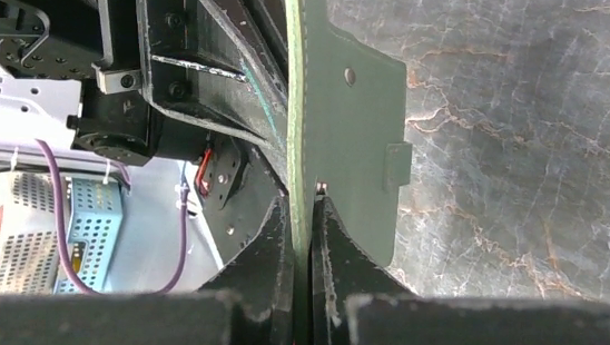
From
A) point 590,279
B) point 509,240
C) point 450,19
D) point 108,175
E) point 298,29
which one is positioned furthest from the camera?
point 108,175

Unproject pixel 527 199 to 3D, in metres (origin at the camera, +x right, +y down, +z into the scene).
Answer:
(0.104, 0.013, 0.224)

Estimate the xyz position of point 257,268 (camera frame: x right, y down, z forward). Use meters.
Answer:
(-0.009, 0.018, 0.090)

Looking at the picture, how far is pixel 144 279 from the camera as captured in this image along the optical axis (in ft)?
2.304

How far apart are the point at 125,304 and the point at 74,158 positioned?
875 mm

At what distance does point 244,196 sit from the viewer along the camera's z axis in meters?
0.467

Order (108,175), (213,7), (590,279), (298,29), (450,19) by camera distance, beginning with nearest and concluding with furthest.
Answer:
1. (298,29)
2. (213,7)
3. (590,279)
4. (450,19)
5. (108,175)

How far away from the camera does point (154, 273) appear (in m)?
0.667

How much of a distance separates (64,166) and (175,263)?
0.352 m

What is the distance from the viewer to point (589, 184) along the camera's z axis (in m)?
0.201

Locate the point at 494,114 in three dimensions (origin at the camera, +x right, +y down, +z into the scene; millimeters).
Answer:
(97, -30, 243)

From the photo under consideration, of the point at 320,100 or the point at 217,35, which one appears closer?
the point at 320,100

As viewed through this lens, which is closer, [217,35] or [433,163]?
[217,35]

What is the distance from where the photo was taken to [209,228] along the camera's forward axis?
0.524m

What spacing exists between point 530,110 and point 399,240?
0.353 feet

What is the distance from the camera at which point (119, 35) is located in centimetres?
20.5

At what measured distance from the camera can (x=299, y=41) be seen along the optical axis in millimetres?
125

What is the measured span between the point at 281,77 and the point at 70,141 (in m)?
0.352

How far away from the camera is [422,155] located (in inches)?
11.11

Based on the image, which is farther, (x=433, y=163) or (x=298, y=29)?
(x=433, y=163)

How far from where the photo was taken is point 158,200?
2.282 feet

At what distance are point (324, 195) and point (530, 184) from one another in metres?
0.130

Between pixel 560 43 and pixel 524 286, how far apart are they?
0.113 meters
